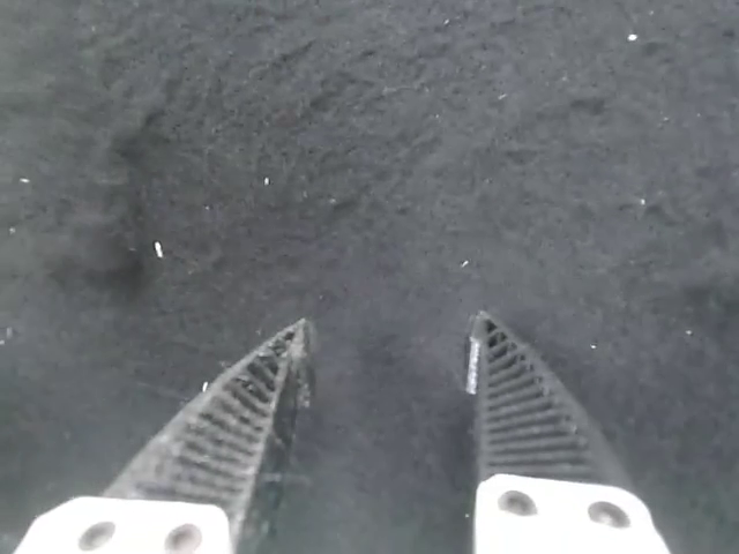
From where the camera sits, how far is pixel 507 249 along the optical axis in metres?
0.14

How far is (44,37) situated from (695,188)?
0.19m

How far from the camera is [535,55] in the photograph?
0.478 ft

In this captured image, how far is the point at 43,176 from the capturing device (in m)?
0.15

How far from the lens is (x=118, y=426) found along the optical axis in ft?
0.47

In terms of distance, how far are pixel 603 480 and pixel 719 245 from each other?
0.09 metres

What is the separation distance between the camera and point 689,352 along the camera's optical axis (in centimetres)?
14.2

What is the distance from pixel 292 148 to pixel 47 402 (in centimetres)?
9.6

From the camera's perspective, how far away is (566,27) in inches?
5.75

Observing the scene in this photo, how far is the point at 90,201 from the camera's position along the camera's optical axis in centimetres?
14.5

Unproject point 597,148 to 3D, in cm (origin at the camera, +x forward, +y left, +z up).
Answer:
(14.5, -6.4, 3.3)

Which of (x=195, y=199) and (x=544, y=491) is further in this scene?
(x=195, y=199)

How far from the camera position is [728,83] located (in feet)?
0.48

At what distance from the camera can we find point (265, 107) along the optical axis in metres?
0.15

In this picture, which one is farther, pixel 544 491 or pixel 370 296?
pixel 370 296

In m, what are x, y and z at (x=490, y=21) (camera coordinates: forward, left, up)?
(0.146, -0.035, 0.069)

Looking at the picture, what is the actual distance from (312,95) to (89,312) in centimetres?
8.5

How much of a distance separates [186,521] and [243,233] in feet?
0.28

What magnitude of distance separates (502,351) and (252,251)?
7.1 centimetres

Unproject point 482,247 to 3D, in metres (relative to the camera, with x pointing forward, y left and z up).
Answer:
(0.144, -0.033, 0.006)

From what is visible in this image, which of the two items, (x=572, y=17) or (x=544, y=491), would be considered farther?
(x=572, y=17)
